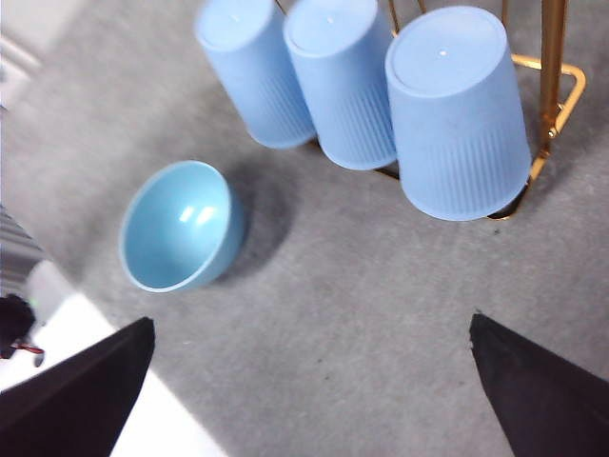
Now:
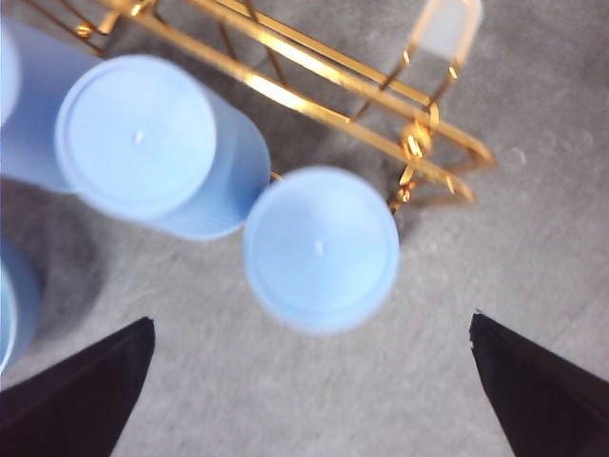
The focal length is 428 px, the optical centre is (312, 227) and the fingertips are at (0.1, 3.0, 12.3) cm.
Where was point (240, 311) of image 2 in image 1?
[391, 255]
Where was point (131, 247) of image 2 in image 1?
[311, 205]
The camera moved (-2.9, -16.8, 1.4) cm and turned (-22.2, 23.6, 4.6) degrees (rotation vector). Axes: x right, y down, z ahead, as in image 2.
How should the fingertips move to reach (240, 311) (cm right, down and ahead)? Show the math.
In image 1: (391, 255)
Lens distortion: small
Corrected for the turn = (391, 255) rotated by (22.2, -23.6, -4.6) degrees = (204, 82)
Shift in y = 82 - 311 = -229 px
Pixels from centre = 82 - 227 = -145 px
Depth = (focal length · move down - pixels from centre · move ahead) / shift = (428 · (-16.8) - (-145) · 1.4) / (-229) = (-7190.4 - (-203)) / (-229) = -6987.4 / (-229) = 30.5 cm
Right of the camera = (x - centre x) · depth / focal length = (240 - 312) · 30.5 / 428 = -5.1 cm
Down from the camera = (y - centre y) · depth / focal length = (311 - 227) · 30.5 / 428 = 6.0 cm
Offset = (right, down, depth) - fingertips = (-5.1, 6.0, 30.5) - (0.1, 3.0, 12.3) = (-5.2, 3.0, 18.2) cm
Between the fingers? no
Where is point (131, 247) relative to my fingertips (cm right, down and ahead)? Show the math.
In image 1: (311, 205)
Lens distortion: small
Corrected for the turn = (311, 205) rotated by (22.2, -23.6, -4.6) degrees = (101, 20)
Shift in y = 20 - 247 = -227 px
Pixels from centre = 20 - 227 = -207 px
Depth = (focal length · move down - pixels from centre · move ahead) / shift = (428 · (-16.8) - (-207) · 1.4) / (-227) = (-7190.4 - (-289.8)) / (-227) = -6900.6 / (-227) = 30.4 cm
Right of the camera ≈ -12.7 cm
Down from the camera ≈ 1.4 cm
Offset = (right, down, depth) - fingertips = (-12.7, 1.4, 30.4) - (0.1, 3.0, 12.3) = (-12.8, -1.6, 18.1) cm
Between the fingers? no
